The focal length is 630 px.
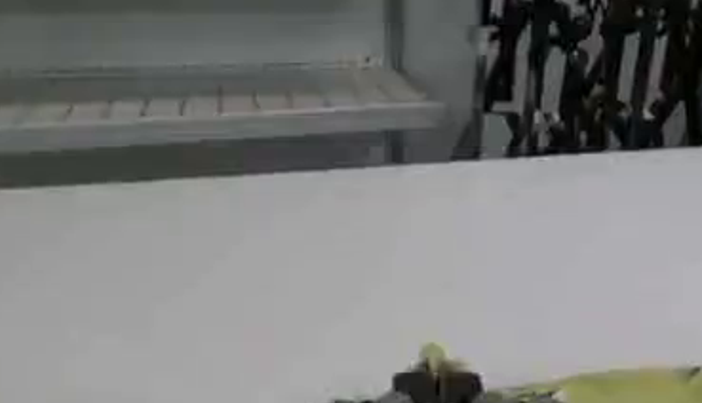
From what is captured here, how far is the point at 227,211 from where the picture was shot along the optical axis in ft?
1.593

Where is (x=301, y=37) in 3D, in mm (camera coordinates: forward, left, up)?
(1326, 99, 339)

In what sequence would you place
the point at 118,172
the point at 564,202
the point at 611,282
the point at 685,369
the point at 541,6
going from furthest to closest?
the point at 118,172, the point at 541,6, the point at 564,202, the point at 611,282, the point at 685,369

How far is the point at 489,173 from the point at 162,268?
0.296 metres

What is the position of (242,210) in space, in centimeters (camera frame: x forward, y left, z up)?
(48.9, 8.2, -0.7)

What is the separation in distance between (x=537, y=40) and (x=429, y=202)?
2.594 feet

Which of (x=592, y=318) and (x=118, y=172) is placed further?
(x=118, y=172)

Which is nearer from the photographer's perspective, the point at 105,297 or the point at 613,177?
the point at 105,297

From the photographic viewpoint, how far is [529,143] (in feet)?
3.946

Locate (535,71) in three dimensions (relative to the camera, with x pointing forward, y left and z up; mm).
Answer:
(1175, -350, 246)

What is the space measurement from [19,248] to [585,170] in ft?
1.513

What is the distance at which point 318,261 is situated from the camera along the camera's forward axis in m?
0.410

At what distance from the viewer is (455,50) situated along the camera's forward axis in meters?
1.003

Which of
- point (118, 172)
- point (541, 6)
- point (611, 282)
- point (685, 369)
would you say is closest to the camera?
point (685, 369)

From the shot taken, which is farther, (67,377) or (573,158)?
(573,158)

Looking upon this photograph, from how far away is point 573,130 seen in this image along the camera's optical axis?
3.759 feet

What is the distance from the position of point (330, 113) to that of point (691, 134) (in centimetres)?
92.6

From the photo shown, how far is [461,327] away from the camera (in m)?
0.333

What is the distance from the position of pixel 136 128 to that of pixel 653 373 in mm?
836

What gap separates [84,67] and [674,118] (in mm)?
1305

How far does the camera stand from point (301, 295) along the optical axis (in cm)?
36.9

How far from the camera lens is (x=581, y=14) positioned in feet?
3.580

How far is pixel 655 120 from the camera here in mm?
1382
